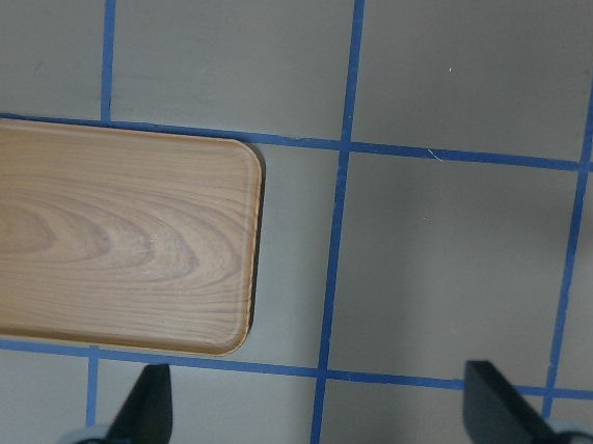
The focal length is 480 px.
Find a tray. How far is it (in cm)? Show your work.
Location: (100, 236)
Opposite edges: (92, 342), (112, 130)
Apparent size = √((112 − 92)² + (342 − 130)²) = 213 px
Real size ≈ 22.4 cm
Depth = focal length × real size / apparent size = 480 × 22.4 / 213 = 50.5 cm
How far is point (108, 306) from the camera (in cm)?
50.5
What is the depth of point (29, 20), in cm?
47.8
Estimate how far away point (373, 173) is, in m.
0.490
